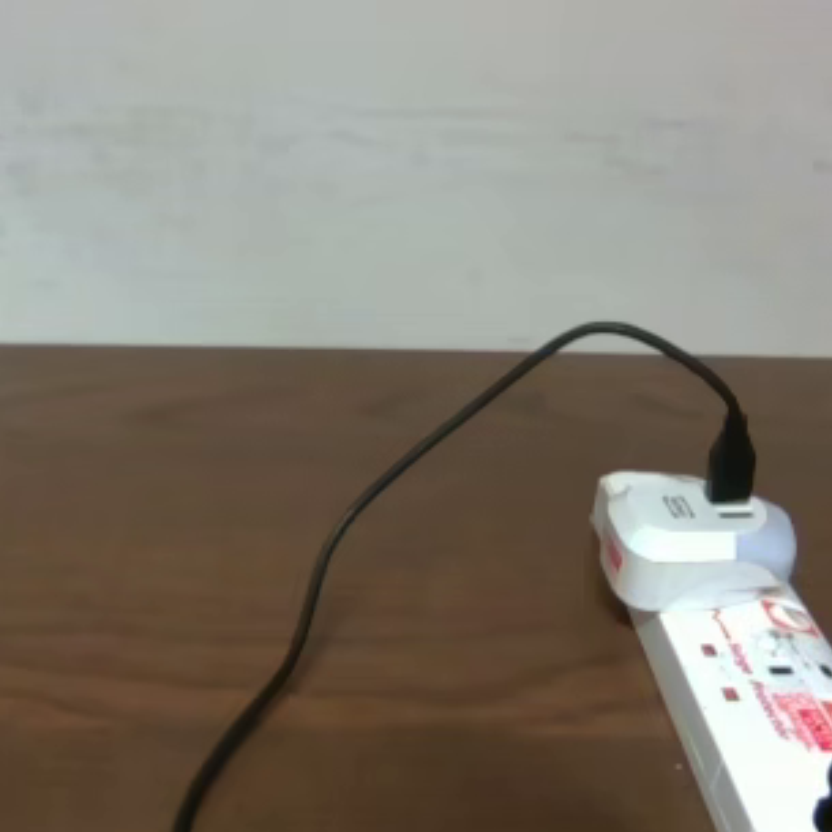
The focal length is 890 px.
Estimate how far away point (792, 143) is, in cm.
55.0
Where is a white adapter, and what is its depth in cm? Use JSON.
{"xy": [762, 694], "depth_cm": 29.2}
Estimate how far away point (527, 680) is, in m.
0.338
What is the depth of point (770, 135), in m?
0.548
